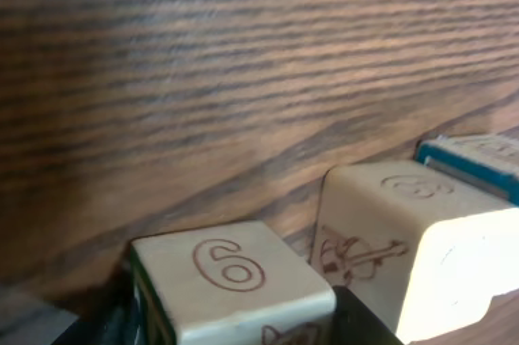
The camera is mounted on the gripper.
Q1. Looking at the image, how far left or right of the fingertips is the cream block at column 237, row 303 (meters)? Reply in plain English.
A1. The horizontal offset in the image from the tool tip to the cream block at column 237, row 303 is 0.004 m right.

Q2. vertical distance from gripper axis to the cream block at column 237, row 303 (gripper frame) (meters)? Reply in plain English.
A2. The vertical component of the cream block at column 237, row 303's offset from the gripper axis, in the wrist image, is 0.017 m up.

